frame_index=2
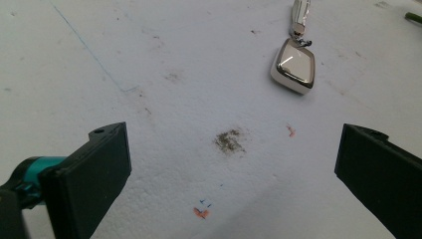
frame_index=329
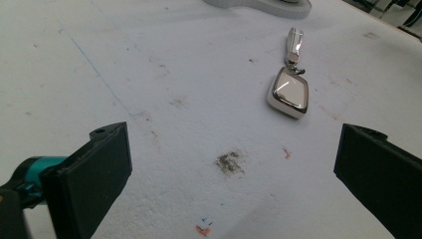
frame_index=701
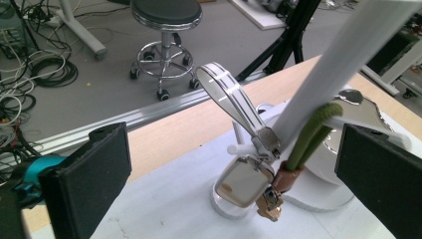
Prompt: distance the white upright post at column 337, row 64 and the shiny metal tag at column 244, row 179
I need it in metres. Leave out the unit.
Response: 0.126

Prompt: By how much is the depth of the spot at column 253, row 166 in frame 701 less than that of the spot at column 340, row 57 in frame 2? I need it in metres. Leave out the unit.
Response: 0.080

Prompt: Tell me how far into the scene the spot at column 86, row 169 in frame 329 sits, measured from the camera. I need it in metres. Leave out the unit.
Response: 0.062

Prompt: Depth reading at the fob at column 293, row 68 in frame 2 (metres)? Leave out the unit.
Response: 0.206

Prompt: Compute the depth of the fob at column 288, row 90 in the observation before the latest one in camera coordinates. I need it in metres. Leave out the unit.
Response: 0.227

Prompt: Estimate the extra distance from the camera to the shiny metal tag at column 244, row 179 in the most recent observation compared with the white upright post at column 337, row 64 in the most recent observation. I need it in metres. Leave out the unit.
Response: 0.089

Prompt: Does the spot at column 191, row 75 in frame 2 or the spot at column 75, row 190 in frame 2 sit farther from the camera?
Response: spot at column 191, row 75 in frame 2

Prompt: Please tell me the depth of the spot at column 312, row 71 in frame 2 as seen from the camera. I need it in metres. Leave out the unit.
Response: 0.212

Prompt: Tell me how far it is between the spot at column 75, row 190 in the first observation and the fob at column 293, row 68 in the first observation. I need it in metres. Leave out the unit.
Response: 0.200

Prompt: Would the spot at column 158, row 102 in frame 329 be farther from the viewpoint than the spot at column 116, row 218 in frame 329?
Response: yes

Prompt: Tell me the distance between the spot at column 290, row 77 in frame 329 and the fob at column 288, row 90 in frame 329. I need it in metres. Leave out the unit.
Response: 0.029

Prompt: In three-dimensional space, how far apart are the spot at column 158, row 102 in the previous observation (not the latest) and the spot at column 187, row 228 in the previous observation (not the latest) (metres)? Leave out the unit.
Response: 0.109

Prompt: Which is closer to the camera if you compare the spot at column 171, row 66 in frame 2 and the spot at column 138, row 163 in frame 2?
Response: spot at column 138, row 163 in frame 2

